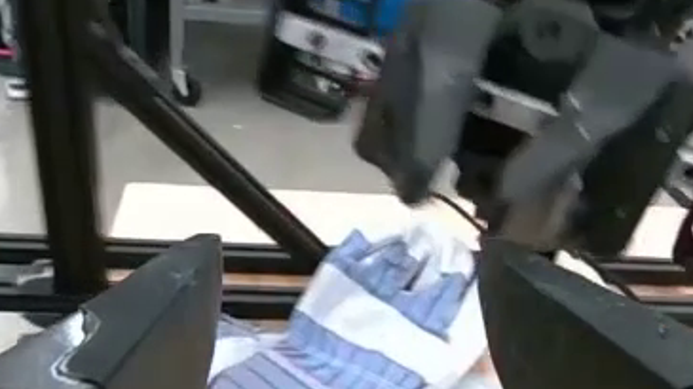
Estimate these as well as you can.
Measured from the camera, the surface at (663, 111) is 0.184 m away.
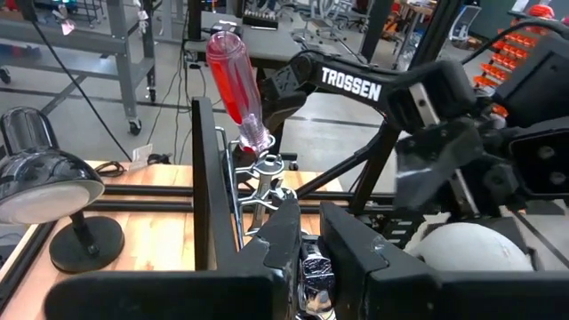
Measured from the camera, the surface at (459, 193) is 0.217 m away.
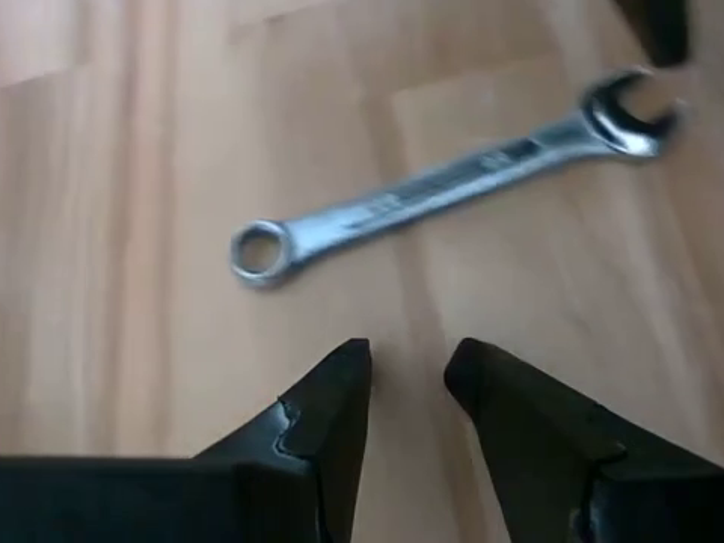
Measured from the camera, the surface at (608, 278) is 0.109 m away.
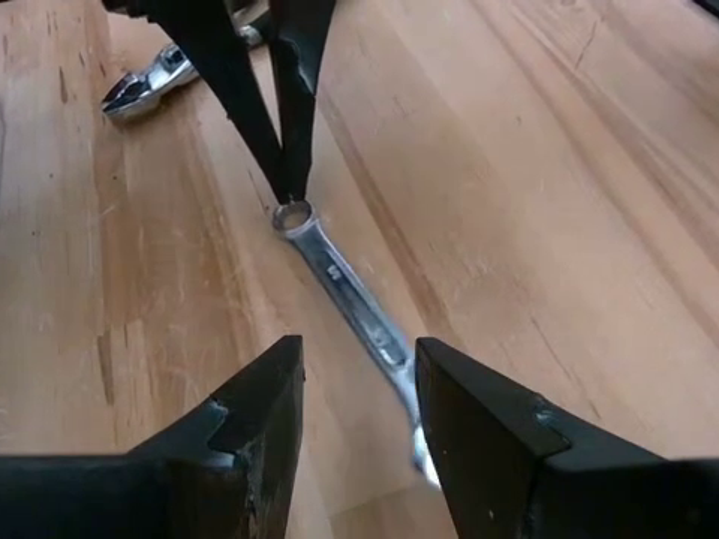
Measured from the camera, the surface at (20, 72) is 0.262 m away.
